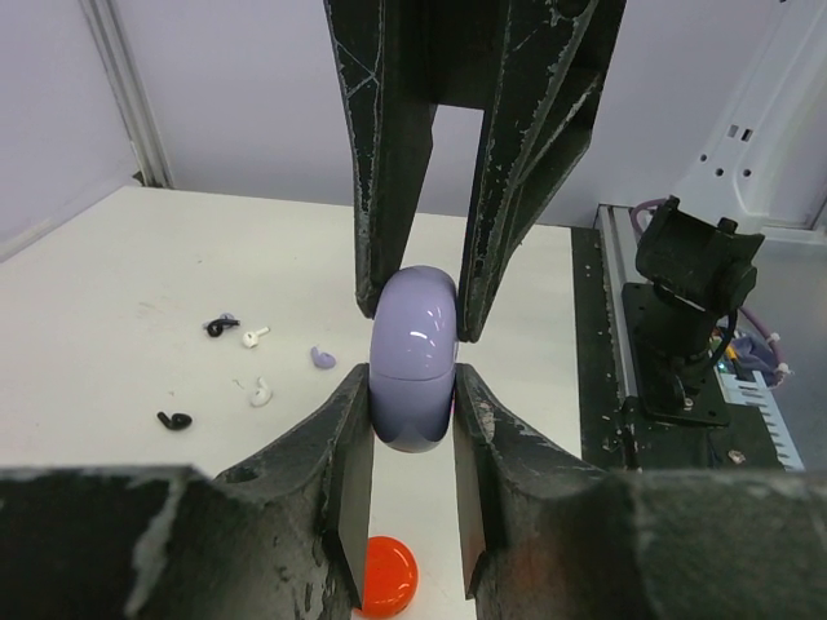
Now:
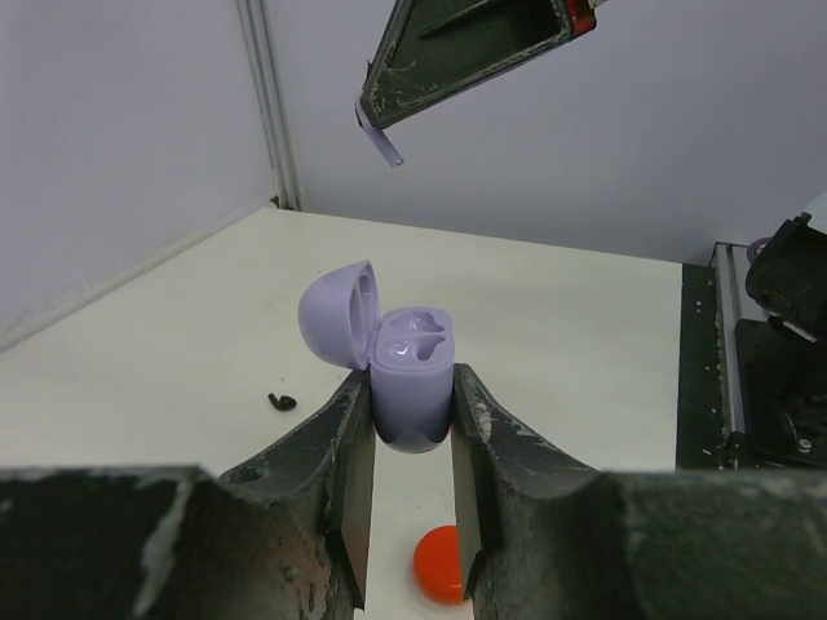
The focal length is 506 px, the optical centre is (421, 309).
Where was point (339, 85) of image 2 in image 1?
[200, 43]
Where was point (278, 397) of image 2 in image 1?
[169, 415]
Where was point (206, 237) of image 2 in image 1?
[56, 225]
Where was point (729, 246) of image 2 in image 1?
[610, 207]
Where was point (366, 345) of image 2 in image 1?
moved
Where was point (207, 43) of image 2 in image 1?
out of view
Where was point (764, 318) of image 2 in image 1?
[647, 282]
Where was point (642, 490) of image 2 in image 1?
on the gripper
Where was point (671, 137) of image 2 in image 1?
hidden
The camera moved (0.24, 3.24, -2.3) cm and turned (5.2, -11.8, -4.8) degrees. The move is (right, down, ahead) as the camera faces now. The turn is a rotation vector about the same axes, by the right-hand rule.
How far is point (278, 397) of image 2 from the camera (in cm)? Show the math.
In image 1: (169, 415)
Lens distortion: small
Corrected for the turn = (169, 415) rotated by (-5.2, 11.8, 4.8) degrees = (276, 438)
Parallax in y = 438 - 397 = 41 px
Pixels from centre = 438 - 309 = 129 px
Depth = (focal length * move down - pixels from centre * move ahead) / parallax = (506 * 3.24 - 129 * (-2.3)) / 41 = (1639.44 - (-296.7)) / 41 = 1936.14 / 41 = 47.2 cm
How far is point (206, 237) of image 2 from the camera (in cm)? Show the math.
In image 1: (56, 225)
Lens distortion: small
Corrected for the turn = (56, 225) rotated by (-5.2, 11.8, 4.8) degrees = (204, 256)
Parallax in y = 256 - 237 = 19 px
Pixels from centre = 256 - 309 = -53 px
Depth = (focal length * move down - pixels from centre * move ahead) / parallax = (506 * 3.24 - (-53) * (-2.3)) / 19 = (1639.44 - 121.9) / 19 = 1517.54 / 19 = 79.9 cm
